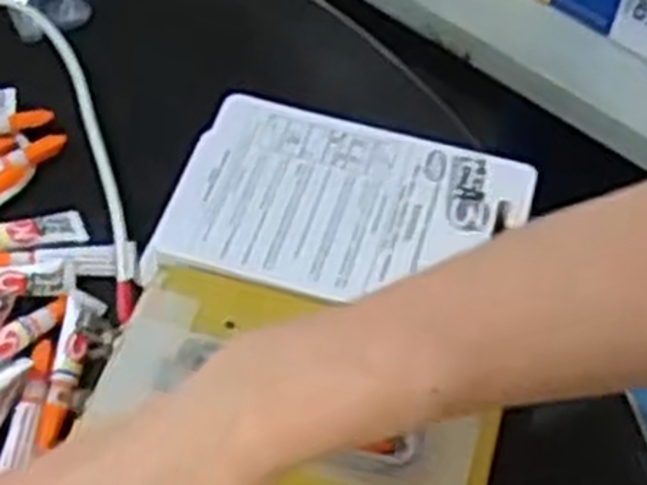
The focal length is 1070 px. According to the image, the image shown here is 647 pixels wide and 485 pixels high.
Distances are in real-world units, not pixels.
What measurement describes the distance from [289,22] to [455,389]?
38.3 cm

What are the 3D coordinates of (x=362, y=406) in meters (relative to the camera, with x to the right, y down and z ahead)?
(0.012, 0.051, 0.337)

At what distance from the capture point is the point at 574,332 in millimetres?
347

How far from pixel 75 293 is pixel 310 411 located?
22.4 cm

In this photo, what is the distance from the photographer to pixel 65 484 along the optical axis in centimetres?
34.0

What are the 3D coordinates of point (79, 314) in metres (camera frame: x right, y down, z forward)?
(-0.119, 0.035, 0.519)

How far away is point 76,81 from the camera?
23.29 inches

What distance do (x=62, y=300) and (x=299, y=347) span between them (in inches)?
8.16

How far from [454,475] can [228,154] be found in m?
0.21

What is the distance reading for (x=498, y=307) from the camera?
0.35 metres

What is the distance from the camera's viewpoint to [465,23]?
679 mm

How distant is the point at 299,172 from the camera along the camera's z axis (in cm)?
54.5

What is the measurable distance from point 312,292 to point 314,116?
113 millimetres

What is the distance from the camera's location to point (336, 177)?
0.54 meters

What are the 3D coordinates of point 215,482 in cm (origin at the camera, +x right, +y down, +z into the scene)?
(-3.3, 7.4, 33.1)

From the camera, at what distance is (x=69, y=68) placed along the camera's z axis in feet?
1.99

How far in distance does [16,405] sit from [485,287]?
0.782 ft

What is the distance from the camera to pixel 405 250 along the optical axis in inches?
20.24
